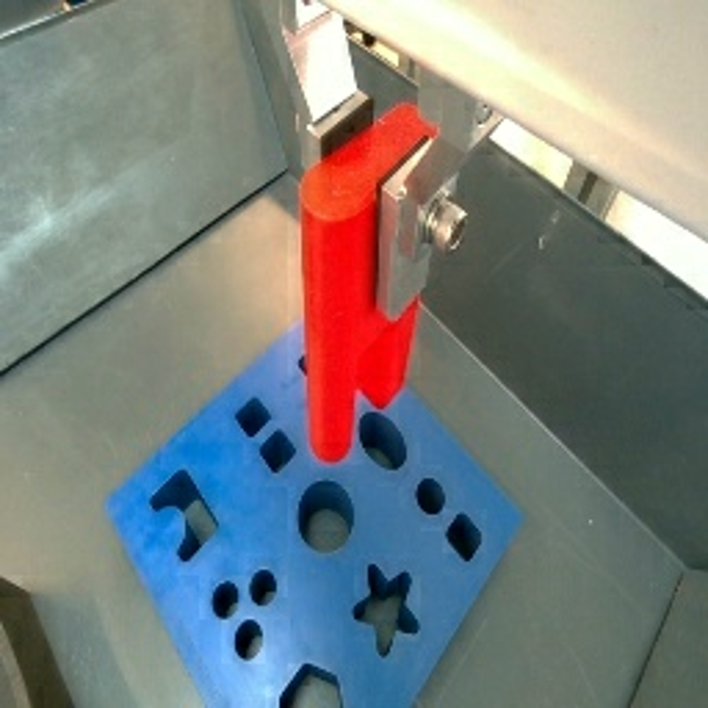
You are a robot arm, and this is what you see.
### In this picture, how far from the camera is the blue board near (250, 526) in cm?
32.1 cm

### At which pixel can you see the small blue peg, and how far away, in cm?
not found

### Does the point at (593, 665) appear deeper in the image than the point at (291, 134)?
no

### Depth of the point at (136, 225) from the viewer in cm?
47.7 cm

